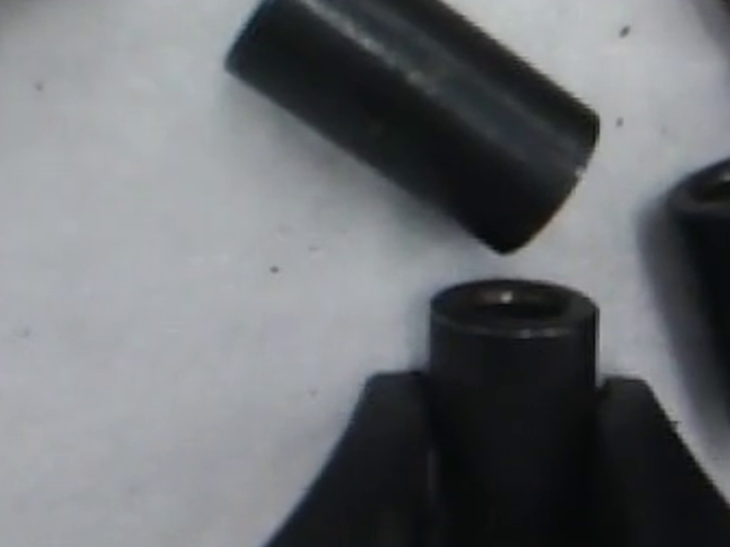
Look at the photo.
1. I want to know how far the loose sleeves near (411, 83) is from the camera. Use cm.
9.7 cm.
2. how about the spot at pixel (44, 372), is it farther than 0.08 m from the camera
Yes.
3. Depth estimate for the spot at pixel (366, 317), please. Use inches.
4.8 in.
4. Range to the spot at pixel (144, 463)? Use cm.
12.7 cm.
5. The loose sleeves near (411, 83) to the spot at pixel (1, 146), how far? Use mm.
45 mm.
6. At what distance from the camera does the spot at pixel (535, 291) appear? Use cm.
11.5 cm.
